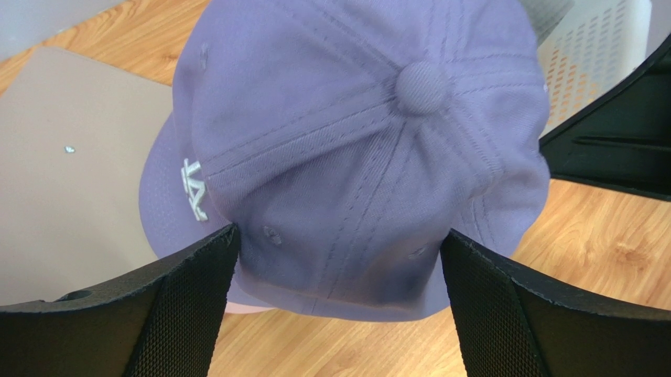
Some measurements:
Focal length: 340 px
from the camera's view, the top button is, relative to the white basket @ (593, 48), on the left.
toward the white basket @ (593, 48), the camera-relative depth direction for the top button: farther
